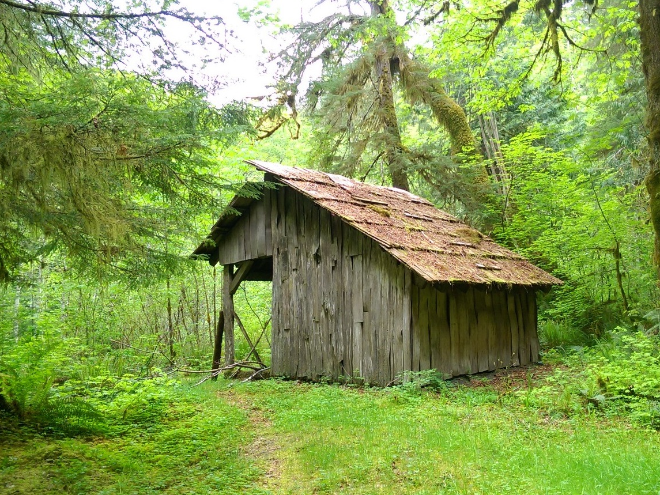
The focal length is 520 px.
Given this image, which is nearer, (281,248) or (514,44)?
(281,248)

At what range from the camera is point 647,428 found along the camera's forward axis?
6080 mm

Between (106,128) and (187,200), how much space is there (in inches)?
67.7

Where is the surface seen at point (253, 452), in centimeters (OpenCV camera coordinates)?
(-87, 233, 591)

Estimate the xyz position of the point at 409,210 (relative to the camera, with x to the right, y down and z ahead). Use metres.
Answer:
(1.80, -0.85, 12.00)

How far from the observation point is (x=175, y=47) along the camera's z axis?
5518 mm

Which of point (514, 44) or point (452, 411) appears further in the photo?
point (514, 44)

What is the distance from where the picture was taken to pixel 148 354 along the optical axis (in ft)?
44.5

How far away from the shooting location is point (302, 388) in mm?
9682

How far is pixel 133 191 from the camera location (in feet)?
17.7

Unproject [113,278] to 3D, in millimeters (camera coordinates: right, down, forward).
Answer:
(-2509, 354, 5923)

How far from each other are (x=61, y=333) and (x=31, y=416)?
5.87 meters

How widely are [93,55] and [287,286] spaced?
609 cm

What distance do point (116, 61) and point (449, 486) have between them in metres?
5.47

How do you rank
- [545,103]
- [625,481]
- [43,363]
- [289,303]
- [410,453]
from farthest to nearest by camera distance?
1. [545,103]
2. [289,303]
3. [43,363]
4. [410,453]
5. [625,481]

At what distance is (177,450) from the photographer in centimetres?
571

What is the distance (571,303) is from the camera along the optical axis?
1360cm

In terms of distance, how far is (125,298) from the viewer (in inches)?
579

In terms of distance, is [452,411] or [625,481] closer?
[625,481]

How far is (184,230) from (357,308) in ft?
15.0

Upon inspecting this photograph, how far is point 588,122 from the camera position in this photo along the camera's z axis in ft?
61.7

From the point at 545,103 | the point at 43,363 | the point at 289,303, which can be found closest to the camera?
the point at 43,363

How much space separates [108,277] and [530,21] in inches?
590
